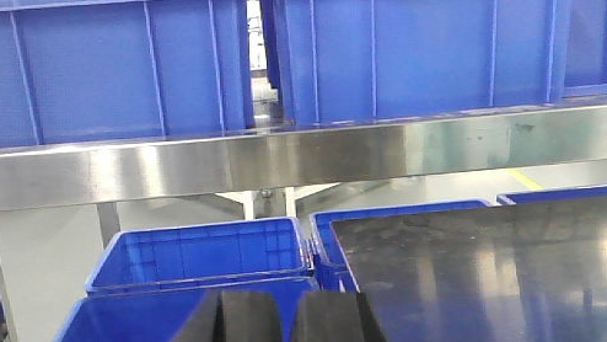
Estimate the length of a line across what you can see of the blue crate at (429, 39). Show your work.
Real size ≈ 32.2 cm
Opposite edges: (278, 53), (567, 28)
Size in the image = √((567 − 278)² + (53 − 28)²) = 290 px
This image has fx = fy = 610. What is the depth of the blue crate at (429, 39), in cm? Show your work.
Depth = focal length × real size / size in the image = 610 × 32.2 / 290 = 67.7 cm
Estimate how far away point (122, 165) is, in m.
0.630
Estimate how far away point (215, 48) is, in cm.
64.4
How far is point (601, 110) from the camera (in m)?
0.633
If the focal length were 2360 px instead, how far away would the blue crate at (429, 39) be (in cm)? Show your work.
Depth = focal length × real size / size in the image = 2360 × 32.2 / 290 = 262.0 cm
